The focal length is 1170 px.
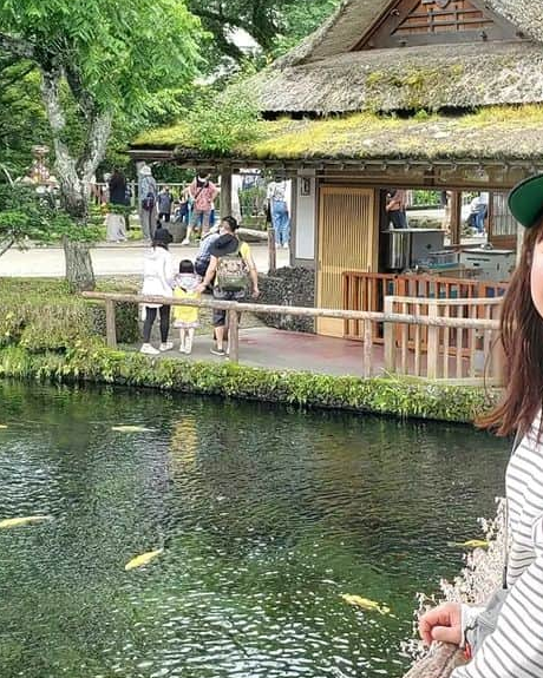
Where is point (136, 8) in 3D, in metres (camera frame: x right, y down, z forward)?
(-1.46, -3.59, 12.44)

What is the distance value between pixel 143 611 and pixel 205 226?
51.9 ft

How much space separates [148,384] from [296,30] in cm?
890

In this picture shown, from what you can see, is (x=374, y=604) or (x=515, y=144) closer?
(x=374, y=604)

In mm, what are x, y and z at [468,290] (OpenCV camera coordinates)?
(1985, -502, 12073)

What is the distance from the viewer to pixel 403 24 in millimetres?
13223

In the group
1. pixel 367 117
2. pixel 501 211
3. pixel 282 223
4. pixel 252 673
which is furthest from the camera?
pixel 282 223

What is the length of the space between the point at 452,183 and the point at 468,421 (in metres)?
2.73

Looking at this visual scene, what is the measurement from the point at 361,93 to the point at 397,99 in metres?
0.52

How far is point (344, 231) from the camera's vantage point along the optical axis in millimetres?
12905

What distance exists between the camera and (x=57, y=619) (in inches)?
253

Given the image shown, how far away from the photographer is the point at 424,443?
9.95m

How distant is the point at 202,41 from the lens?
689 inches

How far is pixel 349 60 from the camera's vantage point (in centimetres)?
1332

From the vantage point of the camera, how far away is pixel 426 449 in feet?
32.1

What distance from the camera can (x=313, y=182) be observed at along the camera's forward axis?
13059 millimetres

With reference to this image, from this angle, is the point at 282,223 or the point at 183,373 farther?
the point at 282,223

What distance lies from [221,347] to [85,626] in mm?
6043

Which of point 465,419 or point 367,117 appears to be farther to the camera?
point 367,117

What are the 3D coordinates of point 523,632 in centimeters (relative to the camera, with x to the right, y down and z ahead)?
(27, 32, 132)

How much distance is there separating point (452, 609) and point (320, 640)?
4.46 m

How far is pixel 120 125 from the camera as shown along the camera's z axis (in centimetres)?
1367

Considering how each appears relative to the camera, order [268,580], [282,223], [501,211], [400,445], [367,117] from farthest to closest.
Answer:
[282,223] → [501,211] → [367,117] → [400,445] → [268,580]
